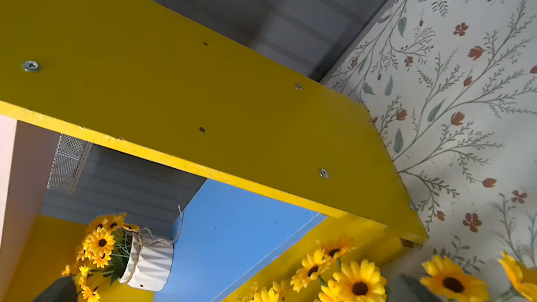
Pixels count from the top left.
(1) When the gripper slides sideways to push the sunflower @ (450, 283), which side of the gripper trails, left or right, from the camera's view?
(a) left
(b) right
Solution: (a)
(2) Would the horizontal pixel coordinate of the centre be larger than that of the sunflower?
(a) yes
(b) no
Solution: (b)
